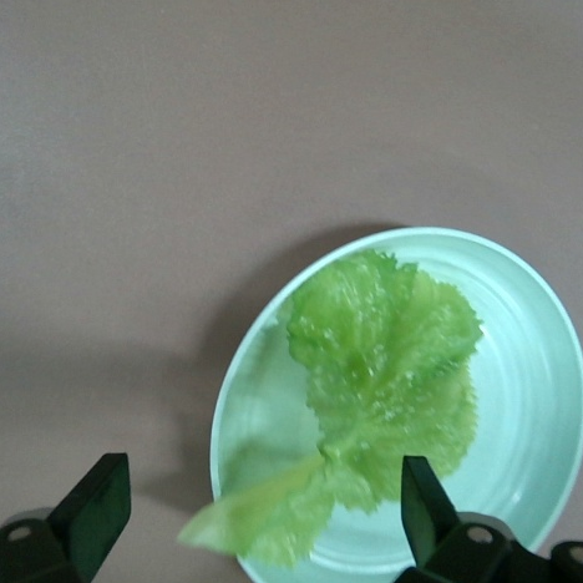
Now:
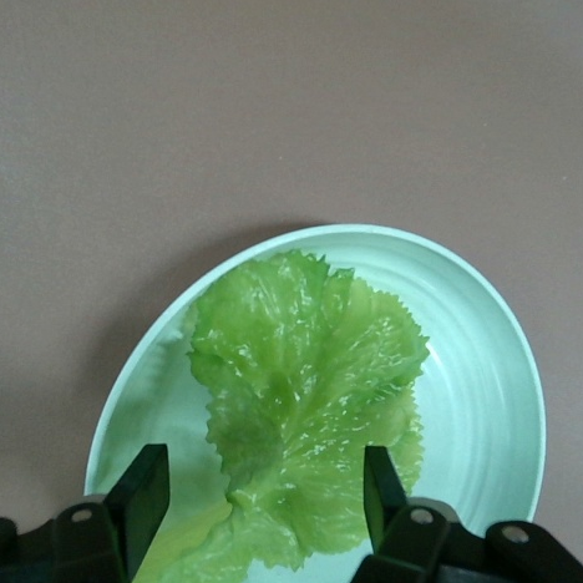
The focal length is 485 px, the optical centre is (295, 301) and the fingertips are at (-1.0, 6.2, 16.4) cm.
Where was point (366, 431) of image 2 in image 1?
[428, 401]
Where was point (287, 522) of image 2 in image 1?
[363, 474]
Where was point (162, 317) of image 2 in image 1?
[266, 309]
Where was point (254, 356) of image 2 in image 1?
[336, 338]
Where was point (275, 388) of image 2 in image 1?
[352, 364]
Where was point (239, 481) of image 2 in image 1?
[331, 437]
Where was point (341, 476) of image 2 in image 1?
[407, 437]
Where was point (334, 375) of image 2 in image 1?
[402, 353]
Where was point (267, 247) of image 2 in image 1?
[350, 249]
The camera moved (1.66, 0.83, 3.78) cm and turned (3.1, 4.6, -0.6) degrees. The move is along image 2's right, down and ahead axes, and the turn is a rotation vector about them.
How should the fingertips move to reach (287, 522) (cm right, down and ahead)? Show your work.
Match in image 1: (363, 474)
Lens distortion: small
Corrected for the turn = (363, 474) rotated by (-3.1, -4.6, 0.6) degrees = (323, 503)
Parallax in x = 323 - 287 = 36 px
Pixels from centre = 323 - 295 = 28 px
Depth = (focal length × move right - pixels from centre × move ahead) / parallax = (485 × 1.66 - 28 × 3.78) / 36 = (805.1 - 105.84) / 36 = 699.26 / 36 = 19.4 cm
Right of the camera = (x - centre x) × depth / focal length = (287 - 295) × 19.4 / 485 = -0.3 cm
Down from the camera = (y - centre y) × depth / focal length = (522 - 301) × 19.4 / 485 = 8.8 cm
From the fingertips = (right, down, depth) - fingertips = (-0.3, 8.8, 19.4) - (-1.0, 6.2, 16.4) = (0.7, 2.6, 3.0) cm
If I closed now, would that point be between the fingertips? no
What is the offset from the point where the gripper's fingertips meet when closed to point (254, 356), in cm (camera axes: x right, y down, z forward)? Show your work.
Match in image 1: (336, 338)
Lens distortion: small
Corrected for the turn = (336, 338) rotated by (-3.1, -4.6, 0.6) degrees = (297, 365)
Parallax in x = 297 - 254 = 43 px
Pixels from centre = 297 - 295 = 2 px
Depth = (focal length × move right - pixels from centre × move ahead) / parallax = (485 × 1.66 - 2 × 3.78) / 43 = (805.1 - 7.56) / 43 = 797.54 / 43 = 18.5 cm
Right of the camera = (x - centre x) × depth / focal length = (254 - 295) × 18.5 / 485 = -1.6 cm
Down from the camera = (y - centre y) × depth / focal length = (356 - 301) × 18.5 / 485 = 2.1 cm
From the fingertips = (right, down, depth) - fingertips = (-1.6, 2.1, 18.5) - (-1.0, 6.2, 16.4) = (-0.6, -4.1, 2.1) cm
If I closed now, would that point be between the fingertips? no
